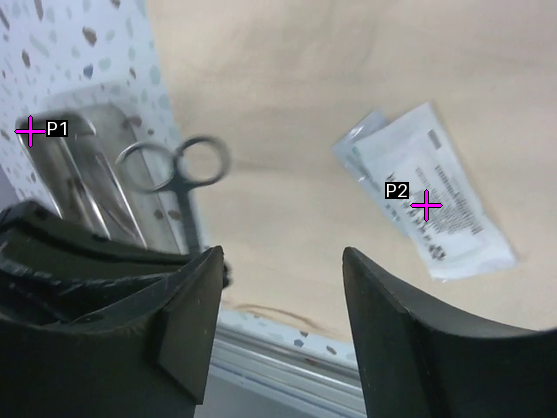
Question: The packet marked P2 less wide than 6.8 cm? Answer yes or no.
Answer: yes

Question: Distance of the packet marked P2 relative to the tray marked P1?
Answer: 44.8 cm

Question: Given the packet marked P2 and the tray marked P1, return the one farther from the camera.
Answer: the tray

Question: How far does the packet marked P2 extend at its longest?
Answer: 12.7 cm

